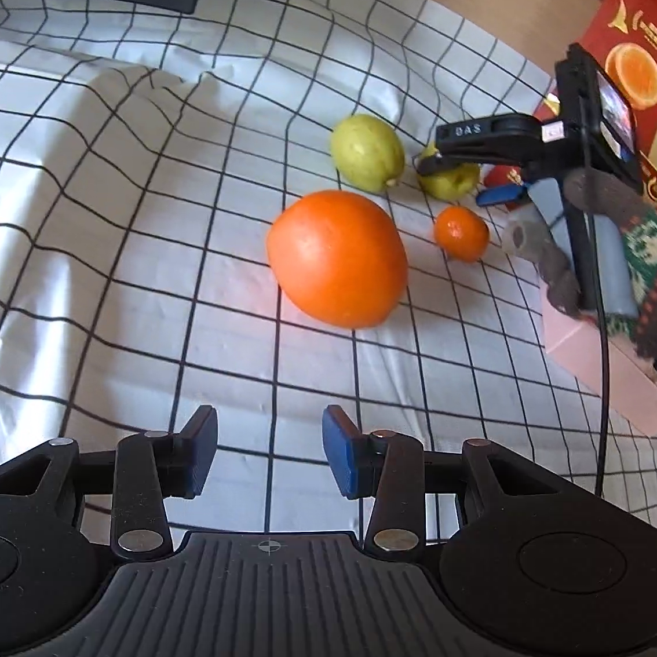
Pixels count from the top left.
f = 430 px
If the true camera distance of the large orange at (335, 252) were mistakenly recorded as the distance of the yellow-green fruit at (368, 153), would the recorded value for the yellow-green fruit at (368, 153) be too low or too high?
1. too low
2. too high
-> 1. too low
With y growing downward, would a filter keeping objects whose y is smaller than the y of the yellow-green fruit at (368, 153) keep the large orange at (335, 252)?
1. yes
2. no
-> 2. no
When painting this scene from back to front, would the yellow-green fruit at (368, 153) be painted before the large orange at (335, 252)?
1. yes
2. no
-> 1. yes
If a crop mistakenly cut the part of the white checked cloth at (46, 190) out of the photo, which half was kept, left or right?
1. left
2. right
-> 2. right
